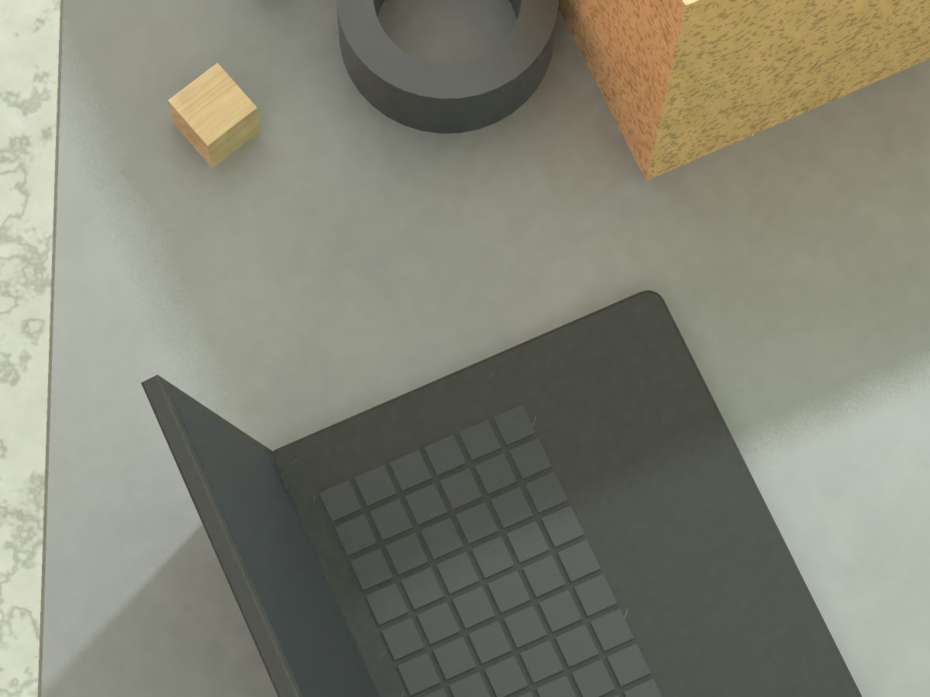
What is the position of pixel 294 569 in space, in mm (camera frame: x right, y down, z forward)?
(-79, 102, 1231)

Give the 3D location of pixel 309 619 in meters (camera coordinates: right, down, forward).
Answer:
(-0.070, 0.123, 1.208)

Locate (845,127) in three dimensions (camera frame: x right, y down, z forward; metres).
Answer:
(0.199, -0.116, 1.400)

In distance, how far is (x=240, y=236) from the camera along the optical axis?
1378mm

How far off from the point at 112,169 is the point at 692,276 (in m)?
0.305

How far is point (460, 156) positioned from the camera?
4.569ft

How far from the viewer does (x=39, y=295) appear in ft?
7.303

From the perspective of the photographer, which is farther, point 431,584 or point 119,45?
point 119,45

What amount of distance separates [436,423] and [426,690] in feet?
0.442

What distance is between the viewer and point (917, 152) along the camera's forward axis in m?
1.397

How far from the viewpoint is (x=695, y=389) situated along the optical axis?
4.413 ft

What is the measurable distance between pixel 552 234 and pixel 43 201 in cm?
95.9

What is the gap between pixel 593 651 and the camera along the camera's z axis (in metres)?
1.304

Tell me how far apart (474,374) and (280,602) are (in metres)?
0.225

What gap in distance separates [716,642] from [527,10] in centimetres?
33.4

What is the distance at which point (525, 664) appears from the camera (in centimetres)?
130.3

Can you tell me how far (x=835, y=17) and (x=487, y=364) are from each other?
0.245m

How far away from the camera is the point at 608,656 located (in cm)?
130.4

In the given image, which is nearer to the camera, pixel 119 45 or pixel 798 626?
pixel 798 626

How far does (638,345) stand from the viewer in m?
1.351
